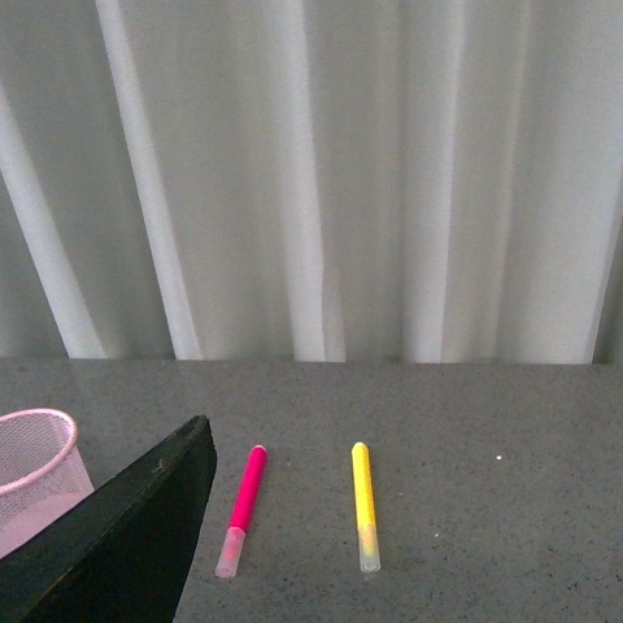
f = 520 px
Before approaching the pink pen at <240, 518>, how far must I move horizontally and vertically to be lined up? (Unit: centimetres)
Left: 12.0 cm and down: 28.8 cm.
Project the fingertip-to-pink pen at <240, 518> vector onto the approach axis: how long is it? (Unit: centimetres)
20.9 cm.
